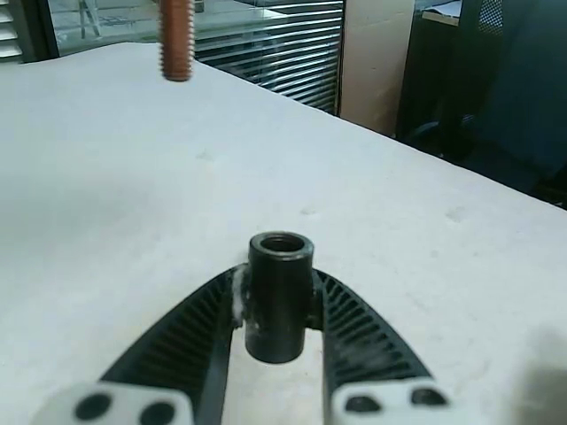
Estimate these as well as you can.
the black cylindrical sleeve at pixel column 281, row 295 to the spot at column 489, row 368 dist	19 cm
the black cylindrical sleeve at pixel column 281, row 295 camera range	12 cm
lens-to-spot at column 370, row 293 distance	29 cm
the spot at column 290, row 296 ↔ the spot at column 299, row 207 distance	24 cm
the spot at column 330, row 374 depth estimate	9 cm
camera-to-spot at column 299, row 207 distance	36 cm
